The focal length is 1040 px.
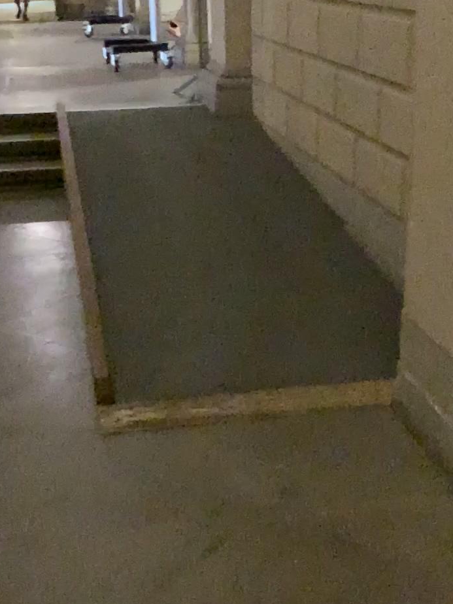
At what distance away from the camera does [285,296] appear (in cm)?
425

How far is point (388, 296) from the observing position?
14.0ft

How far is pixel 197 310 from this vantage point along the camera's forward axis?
13.5 ft

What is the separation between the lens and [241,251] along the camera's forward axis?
469 cm

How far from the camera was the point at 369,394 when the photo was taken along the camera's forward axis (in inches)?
136

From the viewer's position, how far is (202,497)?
288 centimetres

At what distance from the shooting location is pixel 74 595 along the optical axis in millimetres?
2441

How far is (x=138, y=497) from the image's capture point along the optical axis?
2882 millimetres

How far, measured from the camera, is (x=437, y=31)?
2.81 m
